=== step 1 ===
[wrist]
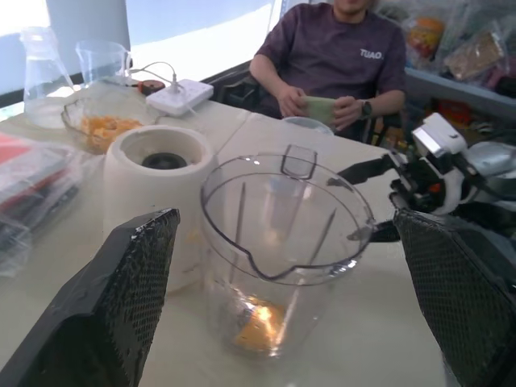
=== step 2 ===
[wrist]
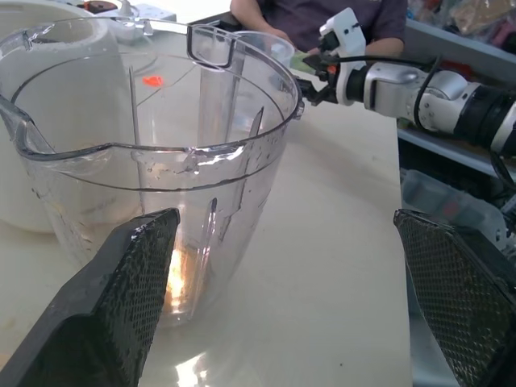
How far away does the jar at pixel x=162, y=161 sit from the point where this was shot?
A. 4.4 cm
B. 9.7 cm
B
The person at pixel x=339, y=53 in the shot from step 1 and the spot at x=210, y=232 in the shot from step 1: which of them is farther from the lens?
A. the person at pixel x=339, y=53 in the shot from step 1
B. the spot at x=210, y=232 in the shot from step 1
A
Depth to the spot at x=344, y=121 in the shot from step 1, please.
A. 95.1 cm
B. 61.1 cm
A
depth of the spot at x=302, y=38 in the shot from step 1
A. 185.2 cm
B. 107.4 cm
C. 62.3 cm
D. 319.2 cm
B
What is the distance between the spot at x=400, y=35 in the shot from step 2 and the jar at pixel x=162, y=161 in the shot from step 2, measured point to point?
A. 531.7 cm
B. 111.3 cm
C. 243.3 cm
B
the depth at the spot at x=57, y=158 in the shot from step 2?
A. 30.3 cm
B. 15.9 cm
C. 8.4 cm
C
